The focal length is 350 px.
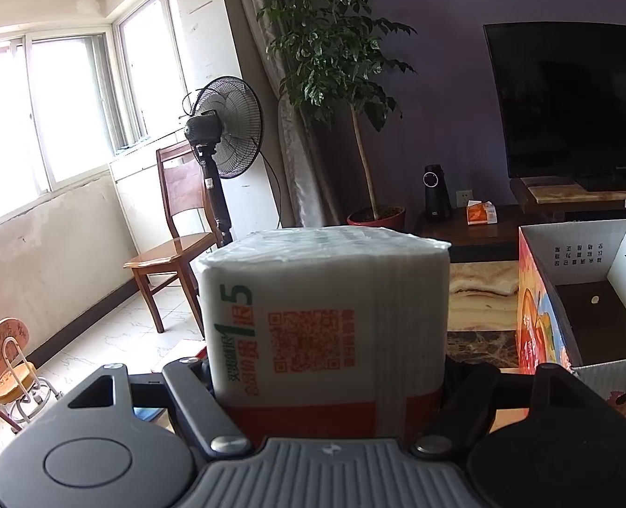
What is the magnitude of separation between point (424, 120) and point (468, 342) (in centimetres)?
128.5

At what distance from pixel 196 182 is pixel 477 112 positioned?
4.976 ft

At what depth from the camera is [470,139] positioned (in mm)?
1493

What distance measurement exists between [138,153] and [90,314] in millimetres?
1205

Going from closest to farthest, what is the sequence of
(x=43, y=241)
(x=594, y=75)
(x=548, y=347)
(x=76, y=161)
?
(x=548, y=347)
(x=594, y=75)
(x=43, y=241)
(x=76, y=161)

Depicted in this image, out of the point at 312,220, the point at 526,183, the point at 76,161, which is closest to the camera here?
the point at 526,183

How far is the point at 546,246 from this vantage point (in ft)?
1.46

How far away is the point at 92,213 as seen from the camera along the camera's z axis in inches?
87.53

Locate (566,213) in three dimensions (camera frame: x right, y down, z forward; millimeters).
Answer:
(989, -165, 1096)

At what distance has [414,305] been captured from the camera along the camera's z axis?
0.08 metres

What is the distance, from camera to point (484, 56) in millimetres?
1294

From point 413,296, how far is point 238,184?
1.59m

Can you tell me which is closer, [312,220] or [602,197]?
[602,197]

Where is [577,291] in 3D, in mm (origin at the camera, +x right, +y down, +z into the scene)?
(418, 58, 433)

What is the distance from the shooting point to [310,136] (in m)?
1.52

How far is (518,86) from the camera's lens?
3.472ft

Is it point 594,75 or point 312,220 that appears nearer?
point 594,75

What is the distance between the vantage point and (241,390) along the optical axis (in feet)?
0.26

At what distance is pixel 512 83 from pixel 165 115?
2271mm

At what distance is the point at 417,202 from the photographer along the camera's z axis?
1.73 metres

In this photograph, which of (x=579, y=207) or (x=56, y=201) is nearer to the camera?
(x=579, y=207)

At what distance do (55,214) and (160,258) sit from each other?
45.76 inches

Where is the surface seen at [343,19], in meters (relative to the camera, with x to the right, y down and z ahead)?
(0.111, -0.990, 1.218)
